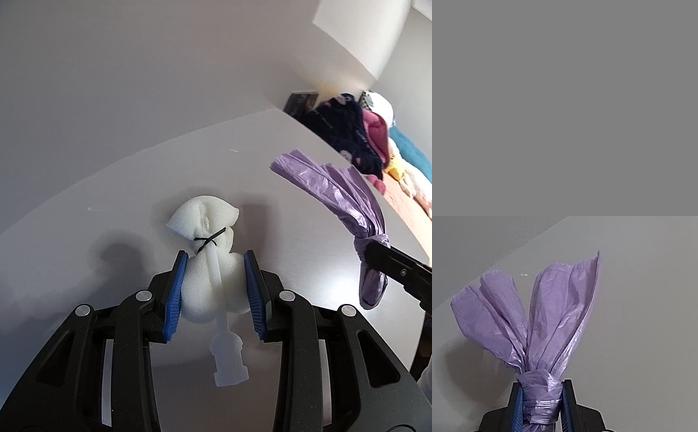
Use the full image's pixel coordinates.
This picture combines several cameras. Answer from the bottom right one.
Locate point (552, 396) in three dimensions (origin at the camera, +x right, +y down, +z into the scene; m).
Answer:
(-0.005, 0.033, 0.110)

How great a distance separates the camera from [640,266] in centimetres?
24.9

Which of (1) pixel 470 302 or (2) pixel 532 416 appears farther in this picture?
(1) pixel 470 302

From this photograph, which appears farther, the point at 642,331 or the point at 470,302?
the point at 642,331

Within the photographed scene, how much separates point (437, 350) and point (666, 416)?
0.25 m

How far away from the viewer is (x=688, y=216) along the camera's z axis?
274 millimetres

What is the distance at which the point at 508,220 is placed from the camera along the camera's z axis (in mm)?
311

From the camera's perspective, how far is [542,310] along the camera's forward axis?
128mm

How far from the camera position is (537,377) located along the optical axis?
0.363 feet

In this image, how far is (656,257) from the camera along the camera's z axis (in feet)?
0.82

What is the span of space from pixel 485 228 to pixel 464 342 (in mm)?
148

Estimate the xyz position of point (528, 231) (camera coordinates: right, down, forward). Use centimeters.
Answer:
(-5.0, -13.0, 33.6)

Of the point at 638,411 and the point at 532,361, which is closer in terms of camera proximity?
the point at 532,361

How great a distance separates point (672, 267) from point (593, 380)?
0.14 metres

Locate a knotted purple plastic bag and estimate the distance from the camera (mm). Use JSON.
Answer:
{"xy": [537, 338], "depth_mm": 120}

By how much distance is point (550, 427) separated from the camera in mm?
111

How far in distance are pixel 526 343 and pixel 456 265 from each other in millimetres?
239

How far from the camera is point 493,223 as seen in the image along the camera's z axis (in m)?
0.30
